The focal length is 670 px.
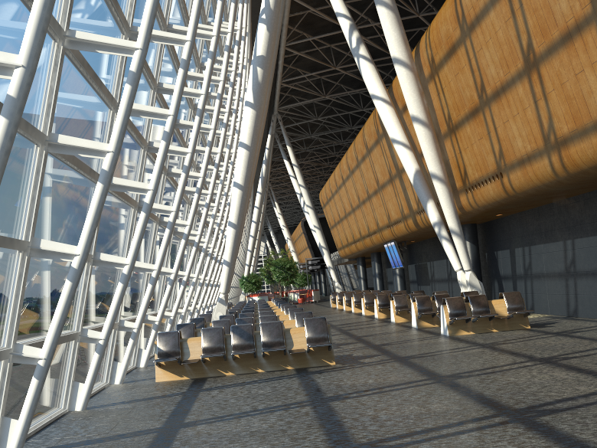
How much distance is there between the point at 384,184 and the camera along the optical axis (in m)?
28.6

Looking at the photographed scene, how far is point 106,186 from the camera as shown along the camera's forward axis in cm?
700

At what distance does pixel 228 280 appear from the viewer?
19.8 metres

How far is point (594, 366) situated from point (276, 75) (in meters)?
36.2

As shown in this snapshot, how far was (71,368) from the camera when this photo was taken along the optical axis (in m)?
9.44

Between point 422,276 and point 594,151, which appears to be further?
point 422,276

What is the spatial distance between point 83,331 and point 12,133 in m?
5.73

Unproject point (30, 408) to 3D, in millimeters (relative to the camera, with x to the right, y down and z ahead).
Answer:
(-2761, 1896, 6720)

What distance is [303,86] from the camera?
5155 cm

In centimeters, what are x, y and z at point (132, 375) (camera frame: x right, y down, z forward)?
(-334, 304, 1324)

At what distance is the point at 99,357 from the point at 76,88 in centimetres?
379

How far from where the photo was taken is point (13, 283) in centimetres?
679

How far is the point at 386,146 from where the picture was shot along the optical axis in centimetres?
2617

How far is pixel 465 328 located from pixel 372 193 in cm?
1630

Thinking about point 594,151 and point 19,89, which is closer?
point 19,89

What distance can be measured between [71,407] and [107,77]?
15.4 feet

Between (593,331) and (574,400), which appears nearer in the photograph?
(574,400)

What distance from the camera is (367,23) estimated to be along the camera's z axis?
43.8m

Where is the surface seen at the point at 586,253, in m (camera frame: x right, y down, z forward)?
(6.98, 0.72, 16.71)

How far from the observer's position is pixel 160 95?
1305 centimetres

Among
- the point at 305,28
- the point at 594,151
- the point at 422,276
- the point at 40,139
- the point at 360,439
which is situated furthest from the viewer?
the point at 305,28

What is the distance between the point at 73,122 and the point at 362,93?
52.5 metres

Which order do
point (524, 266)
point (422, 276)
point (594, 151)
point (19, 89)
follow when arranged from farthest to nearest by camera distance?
point (422, 276) > point (524, 266) > point (594, 151) > point (19, 89)
